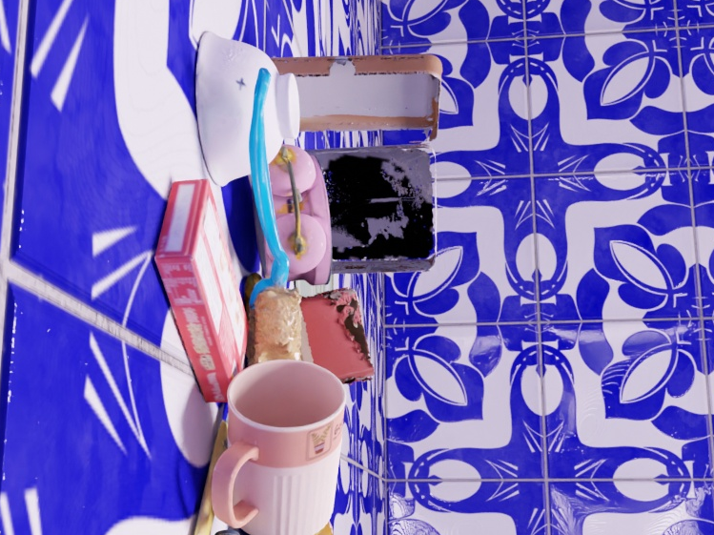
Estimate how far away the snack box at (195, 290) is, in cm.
60.5
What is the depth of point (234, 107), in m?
0.654
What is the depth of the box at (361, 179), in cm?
88.4
